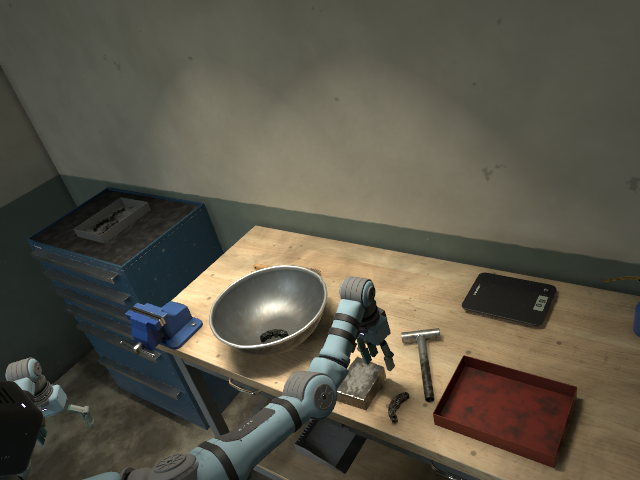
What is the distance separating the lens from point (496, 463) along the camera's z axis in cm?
113.4

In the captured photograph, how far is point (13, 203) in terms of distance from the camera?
2.70 metres

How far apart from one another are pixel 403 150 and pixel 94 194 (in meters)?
1.86

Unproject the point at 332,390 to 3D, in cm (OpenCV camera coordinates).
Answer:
(2.4, 28.8, 103.3)

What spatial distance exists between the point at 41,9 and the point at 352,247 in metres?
1.55

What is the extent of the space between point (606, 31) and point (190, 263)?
1705 mm

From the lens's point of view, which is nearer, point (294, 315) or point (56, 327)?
point (294, 315)

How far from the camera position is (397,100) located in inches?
58.77

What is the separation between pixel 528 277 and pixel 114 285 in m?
1.52

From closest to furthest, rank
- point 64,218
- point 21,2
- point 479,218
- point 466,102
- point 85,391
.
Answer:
point 466,102
point 479,218
point 21,2
point 64,218
point 85,391

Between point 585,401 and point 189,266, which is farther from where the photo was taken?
point 189,266

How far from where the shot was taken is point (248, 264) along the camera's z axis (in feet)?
6.41

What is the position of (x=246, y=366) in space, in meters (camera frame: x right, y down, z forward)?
(-0.208, 0.358, 1.530)

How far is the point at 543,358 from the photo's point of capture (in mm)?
1330

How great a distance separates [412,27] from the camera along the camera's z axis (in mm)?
1349

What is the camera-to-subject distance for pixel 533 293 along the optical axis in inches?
58.88

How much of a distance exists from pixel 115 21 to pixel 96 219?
851mm

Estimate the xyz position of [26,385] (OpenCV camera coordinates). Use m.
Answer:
(-0.691, 0.342, 1.271)

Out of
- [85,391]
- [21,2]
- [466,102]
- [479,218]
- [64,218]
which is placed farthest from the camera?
[85,391]

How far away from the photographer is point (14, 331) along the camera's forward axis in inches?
110.48

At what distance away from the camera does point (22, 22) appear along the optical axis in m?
2.26

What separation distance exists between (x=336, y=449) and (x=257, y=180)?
3.410ft

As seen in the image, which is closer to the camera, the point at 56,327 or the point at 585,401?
the point at 585,401
